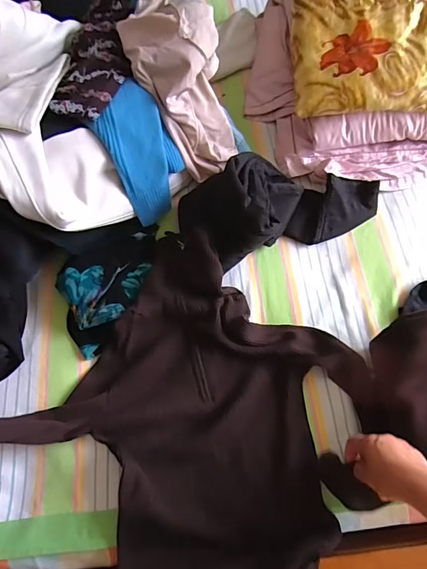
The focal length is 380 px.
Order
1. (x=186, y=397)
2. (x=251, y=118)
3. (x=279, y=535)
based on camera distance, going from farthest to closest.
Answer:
(x=251, y=118), (x=186, y=397), (x=279, y=535)

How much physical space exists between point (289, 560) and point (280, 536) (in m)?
0.031

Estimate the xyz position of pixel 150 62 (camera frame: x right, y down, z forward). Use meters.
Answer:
(-0.109, -0.383, 0.672)

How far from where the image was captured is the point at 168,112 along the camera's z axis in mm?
716

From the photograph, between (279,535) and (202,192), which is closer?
(279,535)

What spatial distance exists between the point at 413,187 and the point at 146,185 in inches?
21.78

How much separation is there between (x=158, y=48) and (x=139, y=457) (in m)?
0.683

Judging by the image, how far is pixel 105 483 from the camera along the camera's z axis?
0.617 m

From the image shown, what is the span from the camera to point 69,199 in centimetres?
67.4

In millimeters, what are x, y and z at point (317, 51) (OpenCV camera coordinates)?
(210, -468, 778)

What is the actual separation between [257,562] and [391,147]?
820 millimetres

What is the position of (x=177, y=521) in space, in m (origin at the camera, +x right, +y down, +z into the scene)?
(-0.055, 0.360, 0.580)

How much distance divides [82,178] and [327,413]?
58.6 centimetres

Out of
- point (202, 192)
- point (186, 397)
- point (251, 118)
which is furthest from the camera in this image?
point (251, 118)

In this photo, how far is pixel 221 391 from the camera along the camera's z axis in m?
0.654

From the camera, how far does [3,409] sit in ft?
2.218

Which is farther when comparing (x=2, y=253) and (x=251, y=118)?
(x=251, y=118)

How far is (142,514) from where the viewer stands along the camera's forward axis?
57.8 cm

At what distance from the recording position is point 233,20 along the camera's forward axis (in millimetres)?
986

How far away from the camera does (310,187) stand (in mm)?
824

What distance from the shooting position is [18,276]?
69.3cm

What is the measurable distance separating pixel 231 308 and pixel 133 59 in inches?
18.69

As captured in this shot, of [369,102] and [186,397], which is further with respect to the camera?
[369,102]
